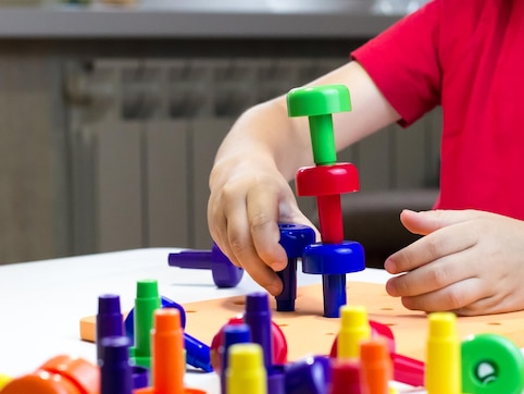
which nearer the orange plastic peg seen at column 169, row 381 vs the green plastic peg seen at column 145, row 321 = orange plastic peg
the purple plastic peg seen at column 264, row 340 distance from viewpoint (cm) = 76.3
